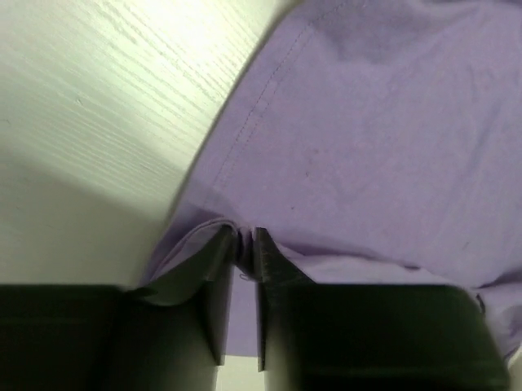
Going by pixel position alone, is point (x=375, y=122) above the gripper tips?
Yes.
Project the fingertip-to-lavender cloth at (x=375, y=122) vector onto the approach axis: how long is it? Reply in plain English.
About 8.8 cm.
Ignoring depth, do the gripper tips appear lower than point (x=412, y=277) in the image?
No.
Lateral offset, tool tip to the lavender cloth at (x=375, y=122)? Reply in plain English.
Estimate: 8.3 cm to the right.
